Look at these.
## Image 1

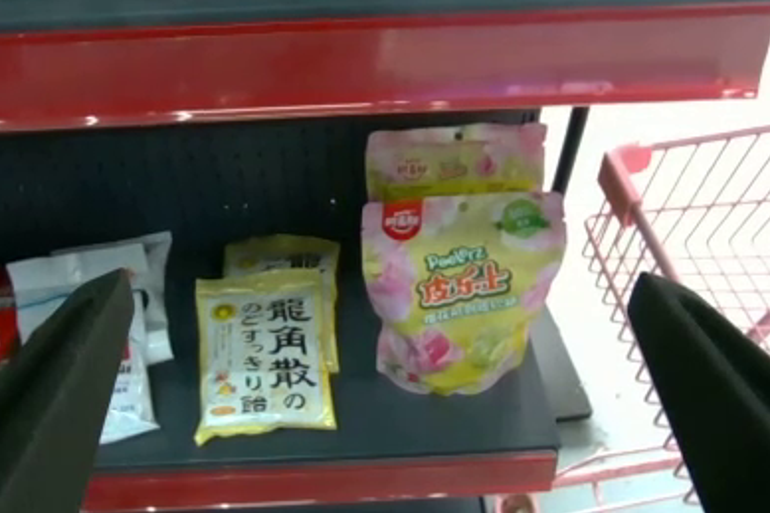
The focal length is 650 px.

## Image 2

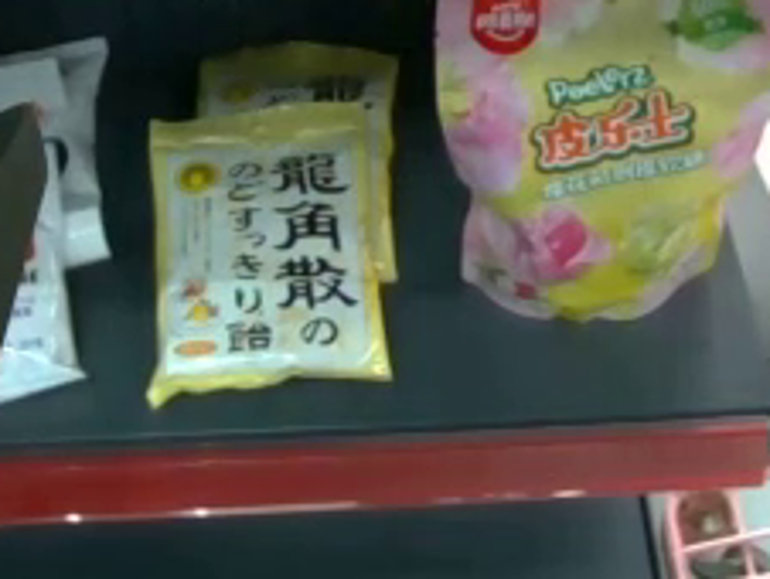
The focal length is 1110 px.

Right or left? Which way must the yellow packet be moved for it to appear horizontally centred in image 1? Right.
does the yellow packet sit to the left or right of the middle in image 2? Left.
